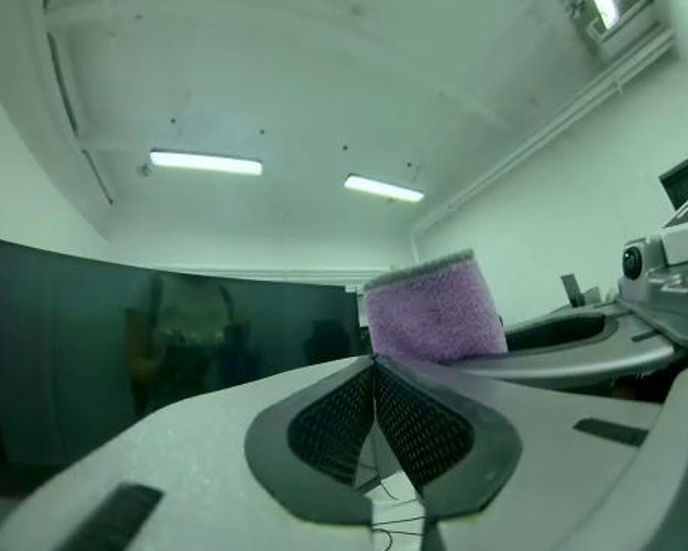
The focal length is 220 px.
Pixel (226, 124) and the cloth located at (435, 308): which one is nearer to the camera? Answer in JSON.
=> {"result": "cloth located at (435, 308)"}
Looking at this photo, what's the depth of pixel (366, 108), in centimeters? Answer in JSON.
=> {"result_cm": 211.3}
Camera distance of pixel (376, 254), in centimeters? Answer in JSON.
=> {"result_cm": 386.0}
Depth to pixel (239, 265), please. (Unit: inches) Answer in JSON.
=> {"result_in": 120.6}
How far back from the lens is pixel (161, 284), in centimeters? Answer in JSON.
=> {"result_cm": 23.7}
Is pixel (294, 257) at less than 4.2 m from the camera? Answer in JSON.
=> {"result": true}
